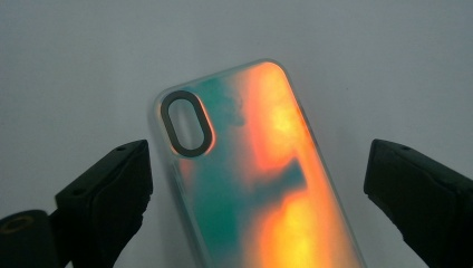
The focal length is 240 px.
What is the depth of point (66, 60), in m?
0.121
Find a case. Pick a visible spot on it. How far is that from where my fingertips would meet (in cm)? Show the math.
Where the fingertips would meet: pixel (255, 148), depth ~ 11.2 cm
Case: pixel (262, 168), depth ~ 13.2 cm
Ahead = object depth - fingertip depth = 13.2 - 11.2 = 2.0 cm
Right of the fingertips ~ 0.6 cm
Down from the fingertips ~ 1.2 cm
Straight-line distance = sqrt(ahead**2 + right**2 + down**2) = sqrt(2.0**2 + 0.6**2 + 1.2**2) = 2.4 cm
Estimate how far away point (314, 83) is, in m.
0.145
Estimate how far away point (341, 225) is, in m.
0.137
